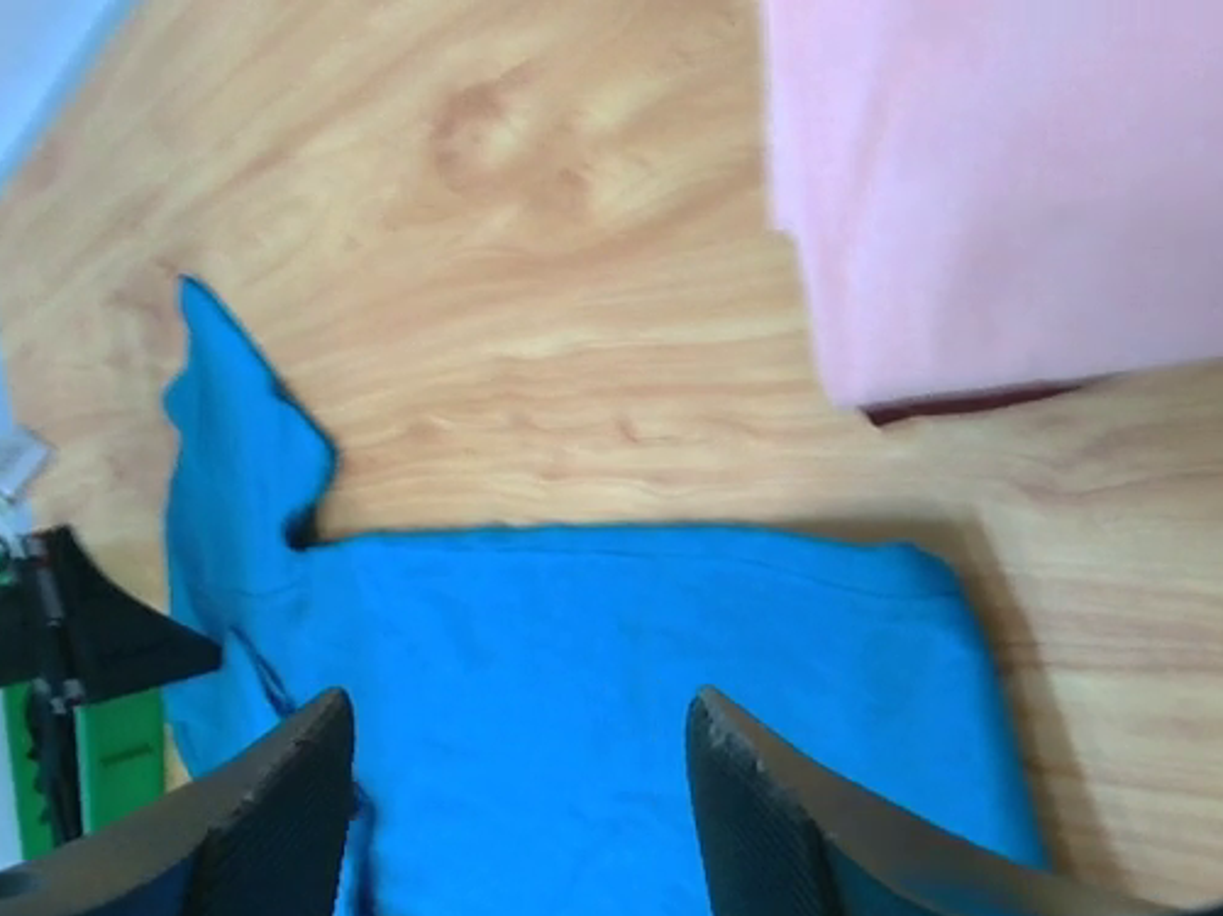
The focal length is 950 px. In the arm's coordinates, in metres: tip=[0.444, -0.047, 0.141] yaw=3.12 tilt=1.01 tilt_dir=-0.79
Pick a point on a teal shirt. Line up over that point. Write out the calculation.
Teal shirt: pixel (589, 636)
Where the gripper would land: (896, 590)
Gap right in the picture ≈ -0.112 m
Gap up in the picture ≈ -0.038 m
Picture right, in the arm's axes = (cos(yaw), sin(yaw)) = (cos(3.12), sin(3.12)) = (-1.000, 0.022)
Picture up, in the arm's axes = (-sin(yaw), cos(yaw)) = (-0.022, -1.000)
Move = gap right × picture right + gap up × picture up = -0.112 × (-1.000, 0.022) + (-0.038) × (-0.022, -1.000) = (0.113, 0.036) m
New position = tip + move = (0.444, -0.047) + (0.113, 0.036) = (0.557, -0.011) m
Length of the move = √(0.113² + 0.036²) = 0.119 m
Lined up to begin with (within 0.02 m)? 0.119 ≥ 0.02, so no
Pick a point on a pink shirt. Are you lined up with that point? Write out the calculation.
Pink shirt: pixel (1055, 172)
Where the gripper would land: (896, 590)
Gap right in the picture ≈ 0.043 m
Gap up in the picture ≈ 0.082 m
Picture right, in the arm's axes = (cos(yaw), sin(yaw)) = (cos(3.12), sin(3.12)) = (-1.000, 0.022)
Picture up, in the arm's axes = (-sin(yaw), cos(yaw)) = (-0.022, -1.000)
Move = gap right × picture right + gap up × picture up = 0.043 × (-1.000, 0.022) + 0.082 × (-0.022, -1.000) = (-0.045, -0.081) m
New position = tip + move = (0.444, -0.047) + (-0.045, -0.081) = (0.399, -0.128) m
Length of the move = √((-0.045)² + (-0.081)²) = 0.093 m
Lined up (within 0.02 m)? 0.093 ≥ 0.02, so no
